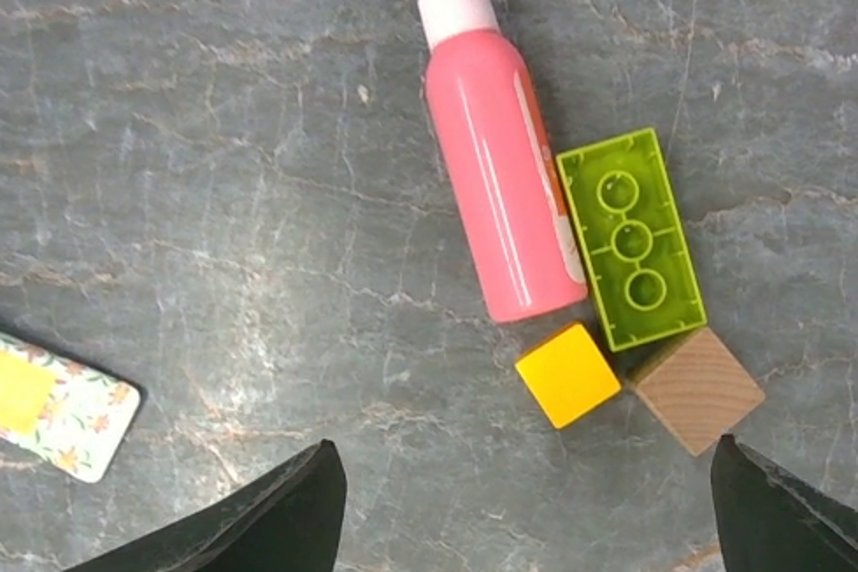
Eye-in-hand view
1. Would turning the camera right reduce the error in centring the green brick @ <618, 192>?
yes
2. To slide the green brick @ <618, 192> toward the centre of the photo, which side of it should you push on, right or left?
right
3. In standard image coordinates, where y grows downward, which of the yellow block @ <567, 372> or the green brick @ <618, 192> has the larger y value?
the yellow block
